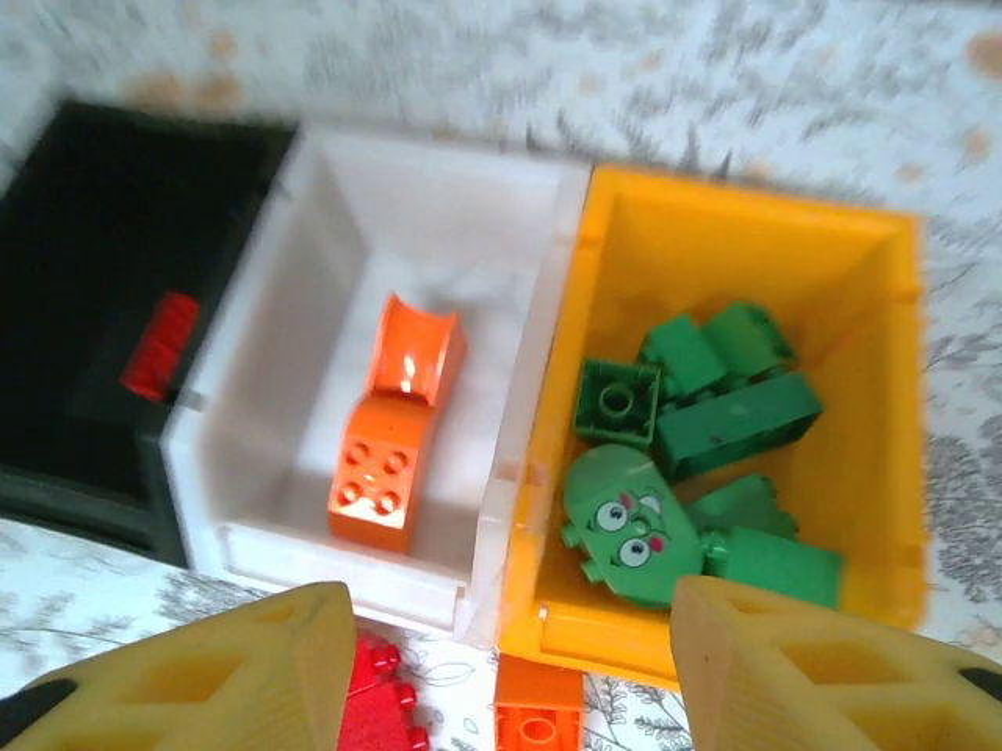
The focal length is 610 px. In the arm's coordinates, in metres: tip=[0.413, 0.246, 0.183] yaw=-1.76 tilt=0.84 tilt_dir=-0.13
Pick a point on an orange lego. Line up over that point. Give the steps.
Orange lego: at (537, 697)
Going straight down, the gripper lands at: (536, 623)
Offset right in the picture ≈ 0.000 m
Offset up in the picture ≈ -0.025 m
Picture right, in the arm's axes = (cos(yaw), sin(yaw)) = (cos(-1.76), sin(-1.76)) = (-0.188, -0.982)
Picture up, in the arm's axes = (-sin(yaw), cos(yaw)) = (0.982, -0.188)
Move = offset right · picture right + offset up · picture up = 0.000 · (-0.188, -0.982) + (-0.025) · (0.982, -0.188) = (-0.025, 0.005) m
Goal = tip + move = (0.413, 0.246) + (-0.025, 0.005) = (0.388, 0.251) m
Distance to move = √((-0.025)² + 0.005²) = 0.025 m
Lined up before the move (within 0.02 m)? 0.025 ≥ 0.02, so no
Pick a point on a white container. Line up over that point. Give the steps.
White container: at (461, 227)
Going straight down, the gripper lands at: (536, 623)
Offset right in the picture ≈ -0.028 m
Offset up in the picture ≈ 0.167 m
Picture right, in the arm's axes = (cos(yaw), sin(yaw)) = (cos(-1.76), sin(-1.76)) = (-0.188, -0.982)
Picture up, in the arm's axes = (-sin(yaw), cos(yaw)) = (0.982, -0.188)
Move = offset right · picture right + offset up · picture up = -0.028 · (-0.188, -0.982) + 0.167 · (0.982, -0.188) = (0.169, -0.004) m
Goal = tip + move = (0.413, 0.246) + (0.169, -0.004) = (0.582, 0.242) m
Distance to move = √(0.169² + (-0.004)²) = 0.169 m
Lined up before the move (within 0.02 m)? 0.169 ≥ 0.02, so no
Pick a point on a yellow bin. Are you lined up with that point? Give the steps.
Yellow bin: at (669, 246)
Going straight down, the gripper lands at: (536, 623)
Offset right in the picture ≈ 0.060 m
Offset up in the picture ≈ 0.140 m
Picture right, in the arm's axes = (cos(yaw), sin(yaw)) = (cos(-1.76), sin(-1.76)) = (-0.188, -0.982)
Picture up, in the arm's axes = (-sin(yaw), cos(yaw)) = (0.982, -0.188)
Move = offset right · picture right + offset up · picture up = 0.060 · (-0.188, -0.982) + 0.140 · (0.982, -0.188) = (0.126, -0.085) m
Goal = tip + move = (0.413, 0.246) + (0.126, -0.085) = (0.539, 0.161) m
Distance to move = √(0.126² + (-0.085)²) = 0.152 m
Lined up (within 0.02 m)? 0.152 ≥ 0.02, so no
